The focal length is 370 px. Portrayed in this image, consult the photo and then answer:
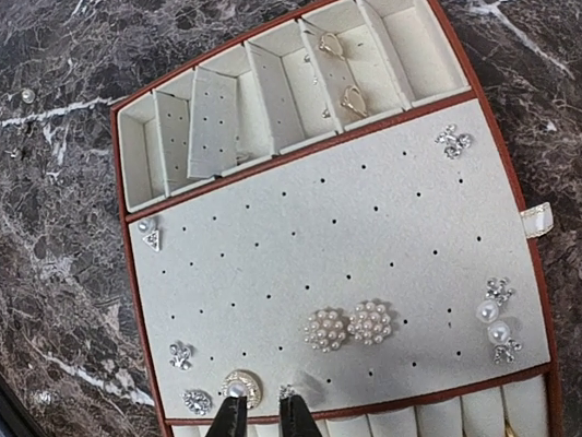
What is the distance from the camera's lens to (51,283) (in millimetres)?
204

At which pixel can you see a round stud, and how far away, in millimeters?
(242, 387), 124 millimeters

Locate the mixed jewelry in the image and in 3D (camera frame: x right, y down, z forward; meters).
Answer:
[327,330], at (0.012, 0.036, 0.116)

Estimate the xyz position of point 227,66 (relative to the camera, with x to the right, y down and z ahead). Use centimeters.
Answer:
(-2.7, -6.8, 15.5)

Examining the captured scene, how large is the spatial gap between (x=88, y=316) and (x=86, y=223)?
0.054 metres

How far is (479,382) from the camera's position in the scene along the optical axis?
10.0 cm

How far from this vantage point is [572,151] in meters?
0.116

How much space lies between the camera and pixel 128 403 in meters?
0.173

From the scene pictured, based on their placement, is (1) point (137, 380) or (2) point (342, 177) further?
(1) point (137, 380)

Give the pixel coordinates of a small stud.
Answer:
(285,393)

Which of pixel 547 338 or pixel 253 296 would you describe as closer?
pixel 547 338

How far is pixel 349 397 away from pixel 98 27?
26.9 centimetres

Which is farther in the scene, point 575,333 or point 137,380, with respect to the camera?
point 137,380

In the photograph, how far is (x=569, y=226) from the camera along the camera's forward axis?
0.114 metres

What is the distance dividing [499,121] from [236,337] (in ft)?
0.423

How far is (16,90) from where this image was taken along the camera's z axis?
25.3cm

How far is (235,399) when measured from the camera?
8.5 centimetres

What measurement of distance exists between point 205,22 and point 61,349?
0.215 meters

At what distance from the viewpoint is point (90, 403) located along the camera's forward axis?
18.3 cm

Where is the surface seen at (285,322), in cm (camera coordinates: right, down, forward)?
(-0.2, 3.6, 12.5)
